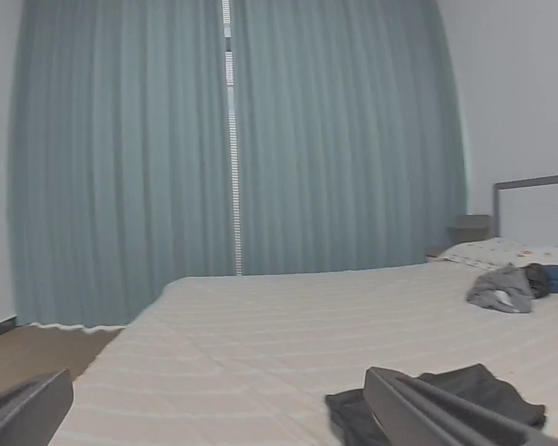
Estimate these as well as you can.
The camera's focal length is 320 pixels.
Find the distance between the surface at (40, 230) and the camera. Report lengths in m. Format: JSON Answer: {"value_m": 1.80}
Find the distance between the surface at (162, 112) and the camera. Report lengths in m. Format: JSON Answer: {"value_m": 1.92}
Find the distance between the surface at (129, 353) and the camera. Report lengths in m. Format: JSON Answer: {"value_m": 0.65}
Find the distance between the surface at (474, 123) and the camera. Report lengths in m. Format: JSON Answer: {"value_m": 2.10}
